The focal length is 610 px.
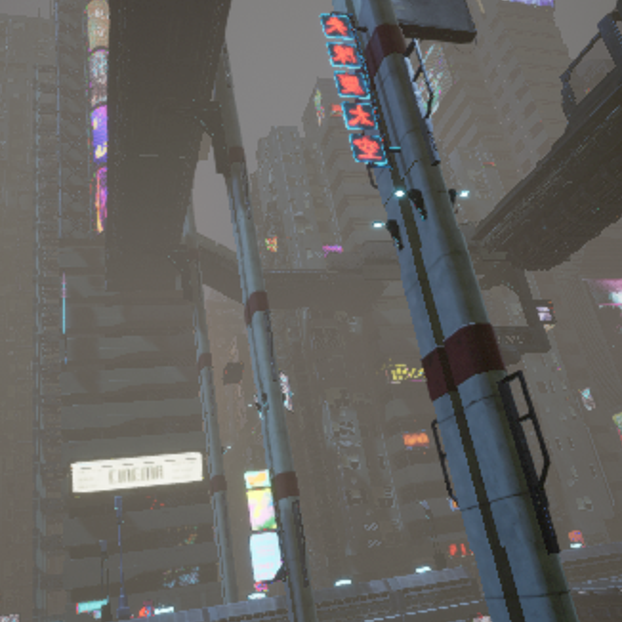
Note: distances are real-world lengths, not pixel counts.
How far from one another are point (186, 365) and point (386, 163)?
4194cm

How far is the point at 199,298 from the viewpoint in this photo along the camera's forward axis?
46270 millimetres

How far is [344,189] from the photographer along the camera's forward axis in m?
65.0

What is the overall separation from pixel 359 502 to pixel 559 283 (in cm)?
3879

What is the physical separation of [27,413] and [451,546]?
5147 centimetres

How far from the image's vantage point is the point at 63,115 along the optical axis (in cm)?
6148

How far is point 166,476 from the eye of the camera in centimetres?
4801

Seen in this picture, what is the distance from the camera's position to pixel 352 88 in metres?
16.5

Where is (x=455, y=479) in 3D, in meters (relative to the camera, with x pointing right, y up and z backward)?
(3.21, -3.84, -13.90)

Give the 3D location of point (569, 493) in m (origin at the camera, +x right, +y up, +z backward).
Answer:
(24.93, -17.84, -60.57)

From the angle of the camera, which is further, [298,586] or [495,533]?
[298,586]

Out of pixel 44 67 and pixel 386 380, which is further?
pixel 44 67

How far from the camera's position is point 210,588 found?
150 ft

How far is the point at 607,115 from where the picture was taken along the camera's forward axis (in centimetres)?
2553

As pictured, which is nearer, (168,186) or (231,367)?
(168,186)

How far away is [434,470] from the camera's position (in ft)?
177

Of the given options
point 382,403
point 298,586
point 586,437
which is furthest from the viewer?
point 586,437

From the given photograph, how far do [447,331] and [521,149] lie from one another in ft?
241

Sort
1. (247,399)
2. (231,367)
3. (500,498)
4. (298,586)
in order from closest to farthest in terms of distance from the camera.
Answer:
(500,498), (298,586), (231,367), (247,399)

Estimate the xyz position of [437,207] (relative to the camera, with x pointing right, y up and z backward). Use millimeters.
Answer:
(2948, 2424, -14833)

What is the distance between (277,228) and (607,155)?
40475 mm

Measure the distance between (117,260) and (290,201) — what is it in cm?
2096

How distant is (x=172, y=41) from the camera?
104ft
